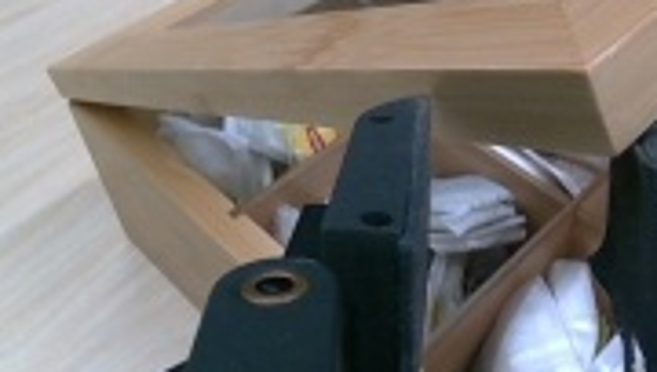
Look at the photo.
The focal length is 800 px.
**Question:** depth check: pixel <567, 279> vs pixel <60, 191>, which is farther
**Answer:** pixel <60, 191>

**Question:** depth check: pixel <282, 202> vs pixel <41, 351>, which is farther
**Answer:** pixel <41, 351>

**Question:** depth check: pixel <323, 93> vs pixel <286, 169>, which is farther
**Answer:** pixel <286, 169>

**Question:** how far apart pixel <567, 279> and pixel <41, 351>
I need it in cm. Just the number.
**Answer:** 18.9

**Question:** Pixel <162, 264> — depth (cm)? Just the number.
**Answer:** 31.3

